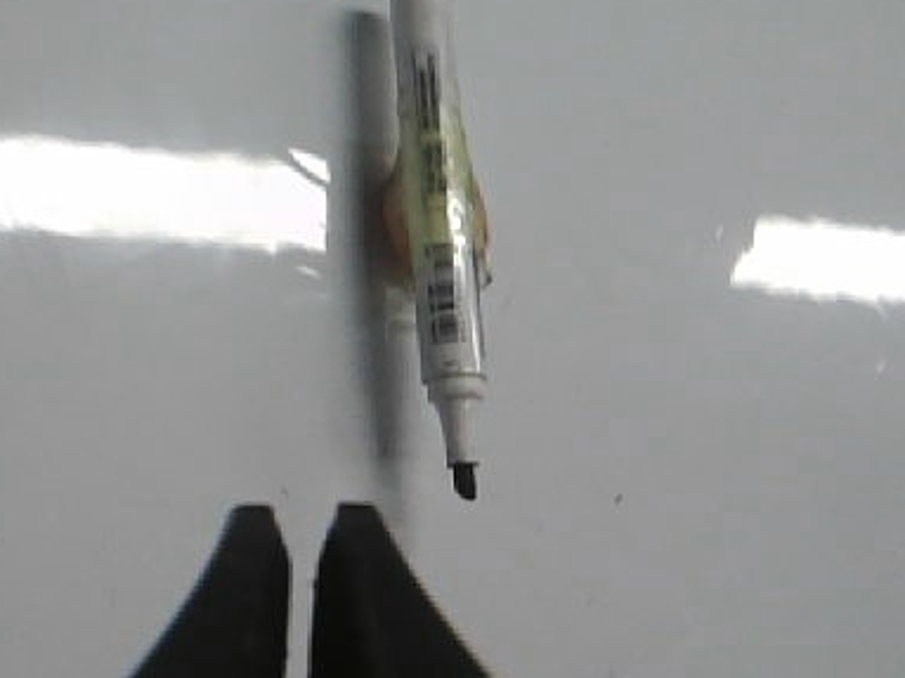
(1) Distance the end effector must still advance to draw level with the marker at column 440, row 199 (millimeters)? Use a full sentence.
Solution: The approach depth from the fingertips to the marker at column 440, row 199 is about 161 millimeters.
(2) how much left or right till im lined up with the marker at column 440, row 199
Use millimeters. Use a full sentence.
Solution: Compared with the fingertips, the marker at column 440, row 199 sits off to the side by 34 millimeters to the right.
